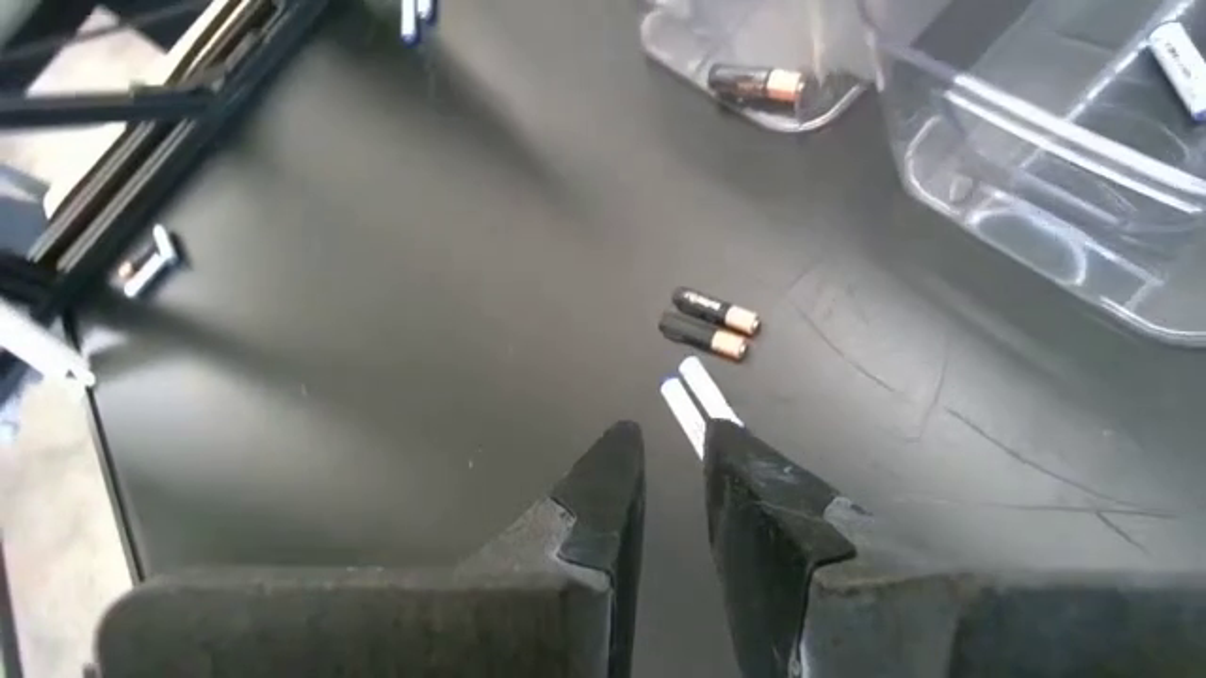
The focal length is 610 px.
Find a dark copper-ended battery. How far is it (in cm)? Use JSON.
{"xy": [684, 330], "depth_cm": 29.4}
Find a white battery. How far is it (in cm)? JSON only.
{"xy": [1174, 49], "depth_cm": 24.7}
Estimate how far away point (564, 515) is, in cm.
7.0
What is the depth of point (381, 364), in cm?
37.3
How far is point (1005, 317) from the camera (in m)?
0.249
